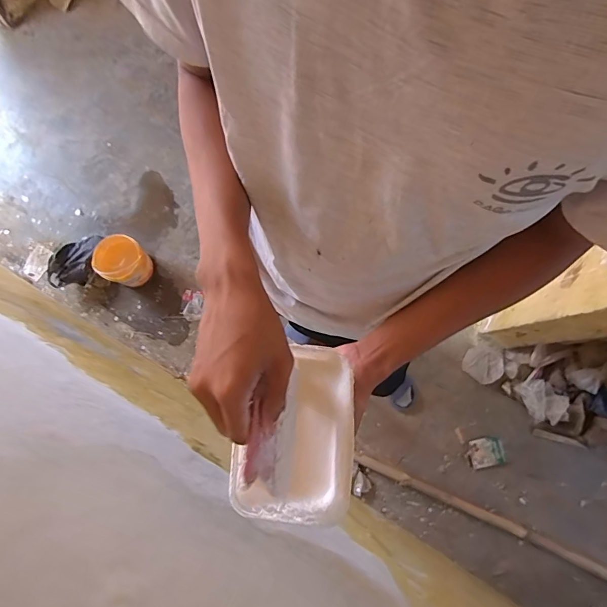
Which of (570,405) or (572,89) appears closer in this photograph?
(572,89)

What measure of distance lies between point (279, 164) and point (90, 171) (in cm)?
147.3

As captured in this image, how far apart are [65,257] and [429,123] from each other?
143.2 cm

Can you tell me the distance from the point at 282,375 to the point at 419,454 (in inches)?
45.74

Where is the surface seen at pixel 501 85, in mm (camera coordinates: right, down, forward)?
(92, -101, 184)

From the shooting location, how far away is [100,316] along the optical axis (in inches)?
55.06

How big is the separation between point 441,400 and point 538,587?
64.1 centimetres

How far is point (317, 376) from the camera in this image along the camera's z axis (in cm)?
45.0

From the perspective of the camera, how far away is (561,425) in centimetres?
131.4

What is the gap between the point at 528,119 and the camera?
19.3 centimetres

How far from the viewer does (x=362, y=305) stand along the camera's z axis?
1.462ft

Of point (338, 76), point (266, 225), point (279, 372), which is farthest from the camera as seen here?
point (266, 225)

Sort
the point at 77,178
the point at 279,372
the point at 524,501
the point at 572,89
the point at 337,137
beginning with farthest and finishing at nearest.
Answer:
the point at 77,178 > the point at 524,501 > the point at 279,372 > the point at 337,137 > the point at 572,89

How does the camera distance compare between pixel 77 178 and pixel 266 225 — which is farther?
pixel 77 178

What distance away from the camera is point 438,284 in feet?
1.386

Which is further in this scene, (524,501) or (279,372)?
(524,501)

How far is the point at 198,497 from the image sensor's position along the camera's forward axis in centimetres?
60.5

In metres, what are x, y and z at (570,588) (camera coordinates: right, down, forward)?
(0.864, 0.921, 1.288)

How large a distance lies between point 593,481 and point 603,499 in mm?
61

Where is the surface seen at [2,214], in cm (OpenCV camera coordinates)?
(-107.4, -31.7, 142.1)

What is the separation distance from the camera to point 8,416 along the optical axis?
521 mm

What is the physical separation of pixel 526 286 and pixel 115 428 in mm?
653

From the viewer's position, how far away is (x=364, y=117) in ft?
0.784
